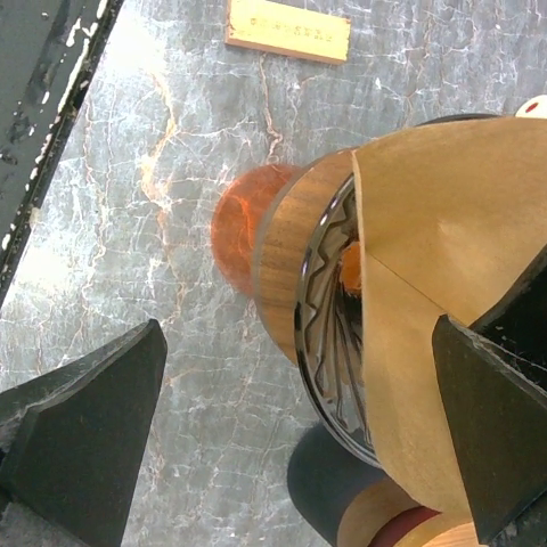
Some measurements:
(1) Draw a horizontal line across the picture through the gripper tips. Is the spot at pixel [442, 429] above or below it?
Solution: The spot at pixel [442, 429] appears below the gripper tips in the picture.
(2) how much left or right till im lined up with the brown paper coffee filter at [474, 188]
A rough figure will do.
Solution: About 53 millimetres to the right, I think.
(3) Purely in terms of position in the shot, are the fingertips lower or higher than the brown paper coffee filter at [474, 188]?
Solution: The fingertips are lower in the shot.
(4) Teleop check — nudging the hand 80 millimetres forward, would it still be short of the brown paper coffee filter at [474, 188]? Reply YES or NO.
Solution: NO
